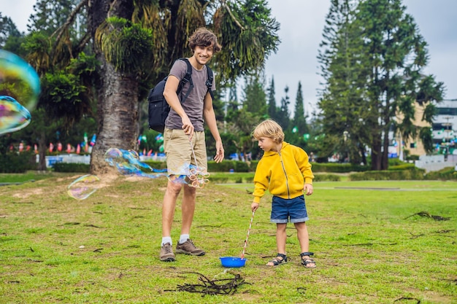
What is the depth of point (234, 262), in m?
4.121
